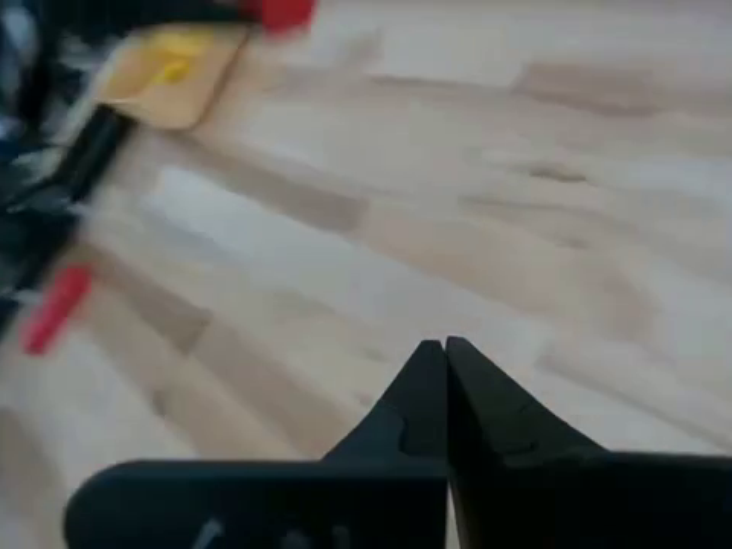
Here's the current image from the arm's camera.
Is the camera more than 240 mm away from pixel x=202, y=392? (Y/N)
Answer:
Y
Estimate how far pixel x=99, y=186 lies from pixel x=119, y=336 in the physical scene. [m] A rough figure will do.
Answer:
0.22
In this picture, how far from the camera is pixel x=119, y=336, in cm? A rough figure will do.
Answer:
43
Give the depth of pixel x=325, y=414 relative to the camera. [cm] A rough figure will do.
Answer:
29
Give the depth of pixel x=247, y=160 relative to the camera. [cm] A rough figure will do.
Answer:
43
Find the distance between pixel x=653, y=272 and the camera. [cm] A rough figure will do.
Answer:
23
